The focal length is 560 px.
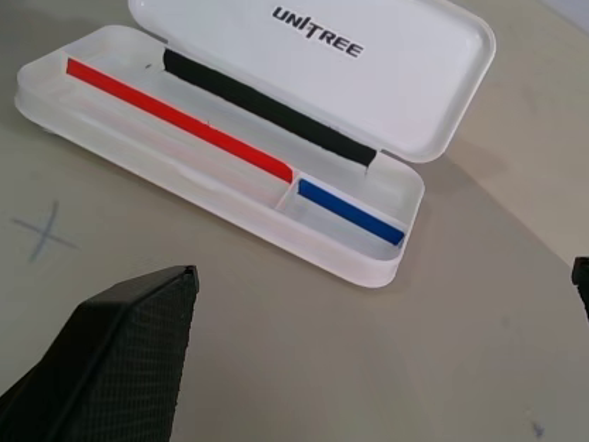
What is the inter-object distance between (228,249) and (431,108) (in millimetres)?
147

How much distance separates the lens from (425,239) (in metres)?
0.30

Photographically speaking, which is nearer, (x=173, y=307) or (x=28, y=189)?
(x=173, y=307)

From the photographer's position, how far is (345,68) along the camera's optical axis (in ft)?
1.05

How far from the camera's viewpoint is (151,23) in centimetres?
32.7

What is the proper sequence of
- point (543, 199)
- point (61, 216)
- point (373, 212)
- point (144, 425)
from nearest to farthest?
point (144, 425) < point (61, 216) < point (373, 212) < point (543, 199)

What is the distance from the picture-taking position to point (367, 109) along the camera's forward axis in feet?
1.05

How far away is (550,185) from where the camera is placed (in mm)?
373

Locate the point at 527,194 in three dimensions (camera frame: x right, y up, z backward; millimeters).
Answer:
(155, 18, -358)

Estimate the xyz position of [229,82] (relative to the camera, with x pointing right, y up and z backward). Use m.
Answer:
(-0.036, 0.079, -0.321)

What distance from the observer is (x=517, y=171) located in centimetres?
37.4

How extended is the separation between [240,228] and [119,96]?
9.6 cm

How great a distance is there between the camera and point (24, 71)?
266 millimetres

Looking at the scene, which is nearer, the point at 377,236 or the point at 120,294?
the point at 120,294

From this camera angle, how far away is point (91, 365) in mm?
67

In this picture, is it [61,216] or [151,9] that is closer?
[61,216]

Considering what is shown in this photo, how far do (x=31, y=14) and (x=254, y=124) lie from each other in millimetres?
149

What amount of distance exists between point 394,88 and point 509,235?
0.11 meters

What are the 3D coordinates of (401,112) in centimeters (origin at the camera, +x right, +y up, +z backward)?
(6.3, 6.3, -31.9)

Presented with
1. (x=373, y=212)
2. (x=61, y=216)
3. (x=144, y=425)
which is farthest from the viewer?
(x=373, y=212)

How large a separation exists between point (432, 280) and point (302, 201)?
3.05 inches

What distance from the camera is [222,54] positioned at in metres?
0.33

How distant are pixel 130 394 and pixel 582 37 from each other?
0.69m
